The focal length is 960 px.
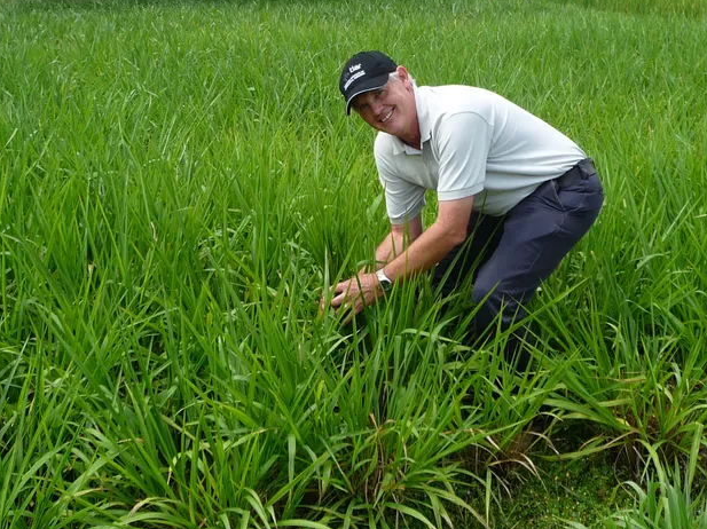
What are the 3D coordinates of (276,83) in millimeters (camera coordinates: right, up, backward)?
(-449, 1063, -5535)

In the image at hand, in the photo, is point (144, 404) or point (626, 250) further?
point (626, 250)

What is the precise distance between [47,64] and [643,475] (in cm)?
455

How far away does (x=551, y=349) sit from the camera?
9.55ft

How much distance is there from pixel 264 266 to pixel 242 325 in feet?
0.88

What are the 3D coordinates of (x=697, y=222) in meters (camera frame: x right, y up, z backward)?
(1.18, 0.15, -3.29)

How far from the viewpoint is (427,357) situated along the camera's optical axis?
2.52m

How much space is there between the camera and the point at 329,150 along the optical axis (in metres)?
3.90

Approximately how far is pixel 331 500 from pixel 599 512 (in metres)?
0.67

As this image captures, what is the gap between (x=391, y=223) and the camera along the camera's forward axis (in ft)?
10.0

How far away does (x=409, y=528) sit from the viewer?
2.39 metres

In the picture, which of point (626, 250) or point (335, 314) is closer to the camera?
point (335, 314)

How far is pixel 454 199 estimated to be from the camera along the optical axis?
251cm

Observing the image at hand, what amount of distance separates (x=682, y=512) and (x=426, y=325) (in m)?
0.94

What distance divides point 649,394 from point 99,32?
20.3ft

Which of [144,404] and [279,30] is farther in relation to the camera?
[279,30]

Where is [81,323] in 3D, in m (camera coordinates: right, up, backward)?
(-0.67, -0.14, -2.41)

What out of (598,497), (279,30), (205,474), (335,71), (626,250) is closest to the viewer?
(205,474)

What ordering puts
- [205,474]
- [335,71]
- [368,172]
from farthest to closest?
[335,71], [368,172], [205,474]

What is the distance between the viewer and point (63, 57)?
20.5 ft

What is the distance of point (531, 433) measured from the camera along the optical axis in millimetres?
2656

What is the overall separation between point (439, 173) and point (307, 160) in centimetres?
123

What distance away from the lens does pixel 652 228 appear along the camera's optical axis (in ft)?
10.5
